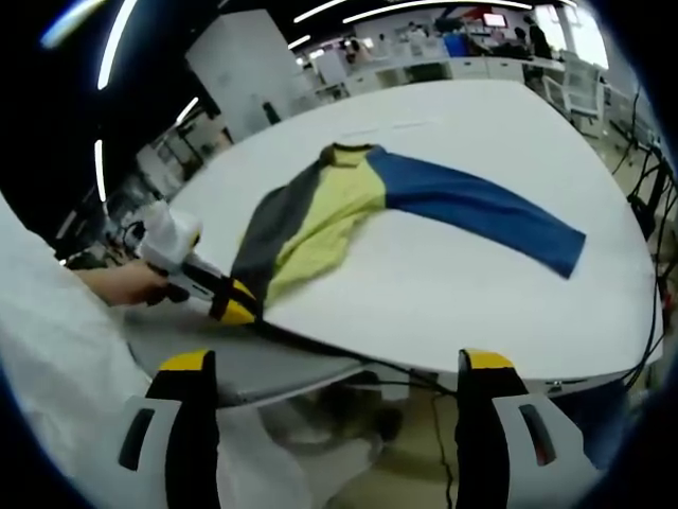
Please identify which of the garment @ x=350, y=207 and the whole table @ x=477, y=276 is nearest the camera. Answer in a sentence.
Of the garment @ x=350, y=207 and the whole table @ x=477, y=276, the shallower in depth is the whole table.
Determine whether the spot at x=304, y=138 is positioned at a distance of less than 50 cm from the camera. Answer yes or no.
no
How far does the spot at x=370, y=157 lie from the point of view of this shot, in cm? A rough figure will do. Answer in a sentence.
Along the camera's viewing axis, the spot at x=370, y=157 is 44 cm out.
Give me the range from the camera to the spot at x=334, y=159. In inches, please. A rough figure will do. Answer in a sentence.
Relative to the camera, the spot at x=334, y=159 sits at a depth of 20 in.
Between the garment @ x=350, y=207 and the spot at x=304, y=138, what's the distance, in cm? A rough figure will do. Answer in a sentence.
The distance separating the garment @ x=350, y=207 and the spot at x=304, y=138 is roughly 60 cm.
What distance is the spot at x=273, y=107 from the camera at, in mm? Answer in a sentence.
The camera is separated from the spot at x=273, y=107 by 2514 mm.
